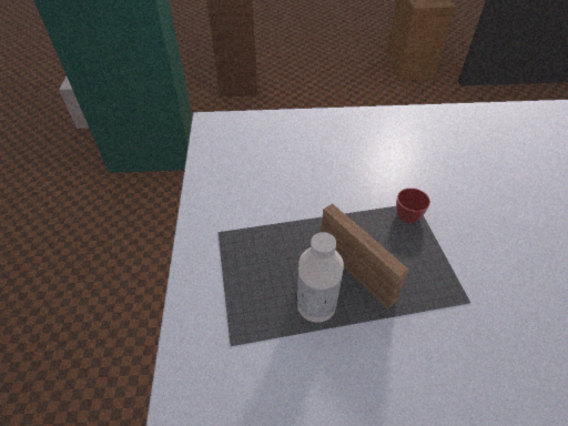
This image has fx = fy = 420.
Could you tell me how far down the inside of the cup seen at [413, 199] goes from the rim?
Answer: roughly 3.8 cm
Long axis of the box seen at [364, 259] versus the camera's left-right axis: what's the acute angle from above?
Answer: roughly 52°
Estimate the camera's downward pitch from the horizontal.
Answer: roughly 49°
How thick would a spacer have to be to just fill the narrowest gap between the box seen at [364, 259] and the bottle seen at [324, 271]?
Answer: roughly 4.7 cm
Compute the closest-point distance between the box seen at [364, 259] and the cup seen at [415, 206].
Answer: roughly 11.5 cm
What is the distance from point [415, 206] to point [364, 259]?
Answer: roughly 19.1 cm
